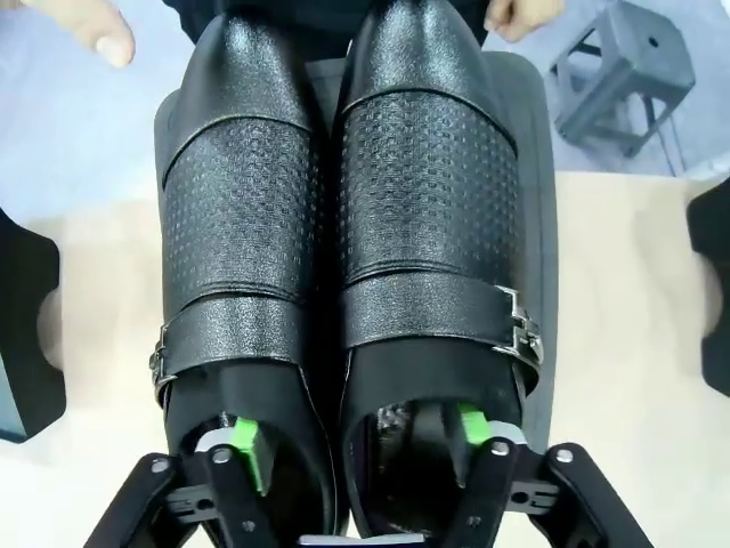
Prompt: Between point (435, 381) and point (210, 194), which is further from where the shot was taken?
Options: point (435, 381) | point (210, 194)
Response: point (210, 194)

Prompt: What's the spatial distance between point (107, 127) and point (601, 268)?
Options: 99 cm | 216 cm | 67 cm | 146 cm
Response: 146 cm

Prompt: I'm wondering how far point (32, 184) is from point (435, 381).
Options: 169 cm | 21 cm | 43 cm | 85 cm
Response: 169 cm

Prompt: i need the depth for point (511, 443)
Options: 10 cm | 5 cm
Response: 10 cm

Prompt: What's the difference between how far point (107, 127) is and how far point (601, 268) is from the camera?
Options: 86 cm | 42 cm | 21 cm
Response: 86 cm

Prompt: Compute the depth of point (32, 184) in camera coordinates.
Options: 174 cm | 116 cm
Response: 116 cm

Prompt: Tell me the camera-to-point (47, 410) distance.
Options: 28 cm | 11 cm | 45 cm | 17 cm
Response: 28 cm

